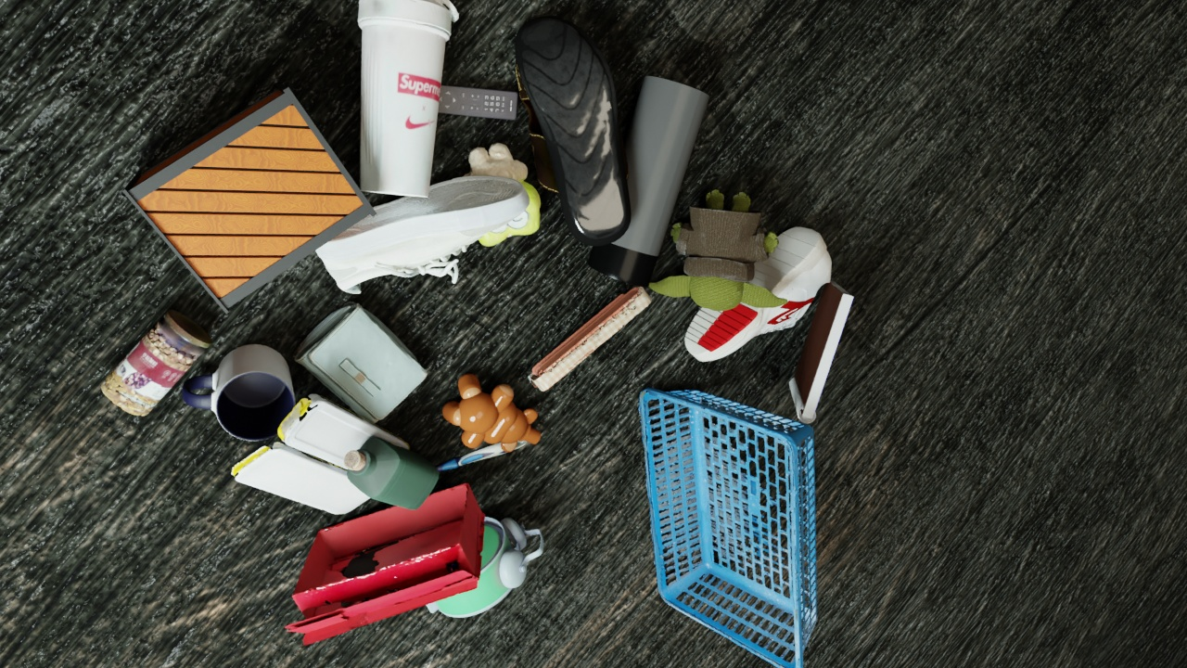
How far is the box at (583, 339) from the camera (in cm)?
108.7
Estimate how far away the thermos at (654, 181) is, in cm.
104.6
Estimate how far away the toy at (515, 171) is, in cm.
100.0
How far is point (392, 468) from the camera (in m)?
0.953
